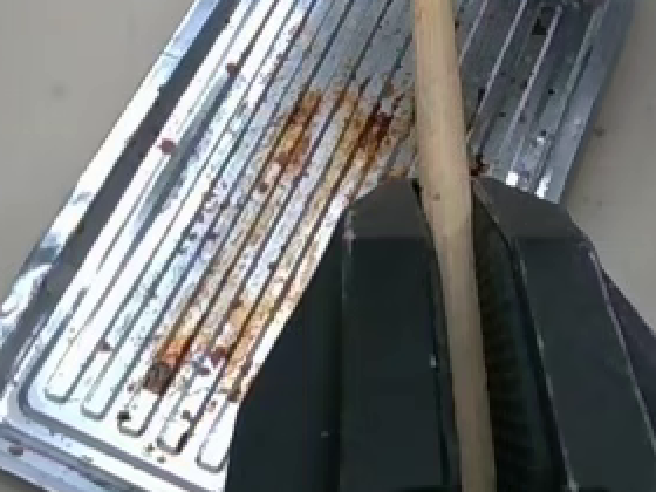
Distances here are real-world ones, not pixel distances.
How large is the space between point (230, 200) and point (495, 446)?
0.224 m

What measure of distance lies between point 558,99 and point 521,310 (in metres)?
0.227

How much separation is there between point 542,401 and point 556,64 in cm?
24.5

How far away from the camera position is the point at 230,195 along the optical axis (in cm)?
29.3

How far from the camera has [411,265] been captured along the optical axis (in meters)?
0.075

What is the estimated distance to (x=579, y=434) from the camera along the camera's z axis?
62mm

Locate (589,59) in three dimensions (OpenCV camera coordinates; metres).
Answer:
(0.084, -0.060, 0.291)

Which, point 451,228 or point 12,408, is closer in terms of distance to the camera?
point 451,228

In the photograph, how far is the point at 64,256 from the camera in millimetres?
283

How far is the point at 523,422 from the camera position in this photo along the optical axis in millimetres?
66

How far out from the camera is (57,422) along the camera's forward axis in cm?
26.7

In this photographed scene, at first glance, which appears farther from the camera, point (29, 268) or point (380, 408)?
point (29, 268)

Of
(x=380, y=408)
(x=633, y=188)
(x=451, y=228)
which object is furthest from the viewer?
(x=633, y=188)

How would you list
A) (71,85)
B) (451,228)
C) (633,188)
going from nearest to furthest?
(451,228)
(633,188)
(71,85)

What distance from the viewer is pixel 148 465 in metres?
0.256

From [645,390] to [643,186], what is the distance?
0.217m

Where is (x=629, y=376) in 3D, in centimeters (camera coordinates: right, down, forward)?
(2.1, 0.9, 6.6)

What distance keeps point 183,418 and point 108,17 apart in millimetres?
167

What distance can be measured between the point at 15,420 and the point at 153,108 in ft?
0.337

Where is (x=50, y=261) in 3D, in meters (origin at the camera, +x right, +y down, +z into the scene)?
(-0.082, 0.004, 0.281)

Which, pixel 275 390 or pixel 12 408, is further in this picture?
pixel 12 408

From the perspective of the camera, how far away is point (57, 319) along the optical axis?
0.281m

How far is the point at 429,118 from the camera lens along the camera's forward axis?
9.8 cm
